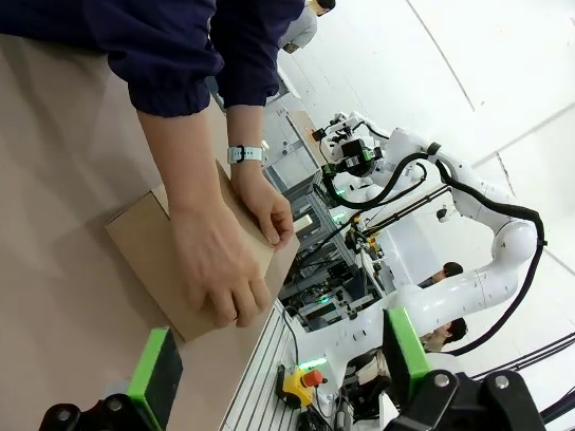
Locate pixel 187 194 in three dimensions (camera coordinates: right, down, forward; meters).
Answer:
(-0.105, -0.022, 0.392)

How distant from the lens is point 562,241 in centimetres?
343.7

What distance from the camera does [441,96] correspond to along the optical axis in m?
3.810

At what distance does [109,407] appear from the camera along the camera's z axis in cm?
9.1

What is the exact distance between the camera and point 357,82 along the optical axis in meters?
4.000

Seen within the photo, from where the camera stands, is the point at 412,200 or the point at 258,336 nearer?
the point at 258,336

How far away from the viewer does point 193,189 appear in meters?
0.392

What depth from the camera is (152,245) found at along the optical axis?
0.432m

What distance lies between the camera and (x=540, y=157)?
3.618 meters

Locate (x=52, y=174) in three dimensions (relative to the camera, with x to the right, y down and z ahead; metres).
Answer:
(-0.268, -0.047, 0.380)

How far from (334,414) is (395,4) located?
4.080 meters

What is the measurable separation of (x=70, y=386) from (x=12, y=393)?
62 mm

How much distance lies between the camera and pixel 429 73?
3781mm

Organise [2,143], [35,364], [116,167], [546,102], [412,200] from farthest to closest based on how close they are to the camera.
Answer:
[546,102]
[412,200]
[116,167]
[2,143]
[35,364]

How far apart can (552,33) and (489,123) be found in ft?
4.540

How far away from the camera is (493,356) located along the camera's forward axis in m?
2.881

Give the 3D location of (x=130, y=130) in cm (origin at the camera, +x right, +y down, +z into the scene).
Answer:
(-25.7, -14.0, 58.2)

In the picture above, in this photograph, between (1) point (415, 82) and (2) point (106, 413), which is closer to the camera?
(2) point (106, 413)

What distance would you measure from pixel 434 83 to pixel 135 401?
169.82 inches

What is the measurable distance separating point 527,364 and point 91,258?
10.079 ft

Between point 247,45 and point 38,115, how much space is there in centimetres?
38.7

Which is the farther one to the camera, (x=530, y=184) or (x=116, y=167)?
(x=530, y=184)

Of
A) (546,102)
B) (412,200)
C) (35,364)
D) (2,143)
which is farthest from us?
(546,102)
